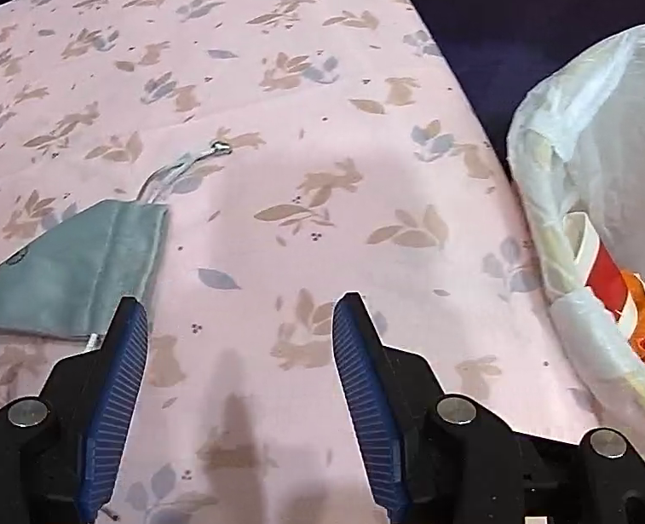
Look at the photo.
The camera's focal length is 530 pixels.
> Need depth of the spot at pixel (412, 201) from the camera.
233 mm
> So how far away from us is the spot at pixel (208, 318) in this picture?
215 mm
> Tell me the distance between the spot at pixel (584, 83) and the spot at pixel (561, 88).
18 mm
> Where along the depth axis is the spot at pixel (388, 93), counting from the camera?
267 mm
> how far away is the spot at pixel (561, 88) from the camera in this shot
237 mm
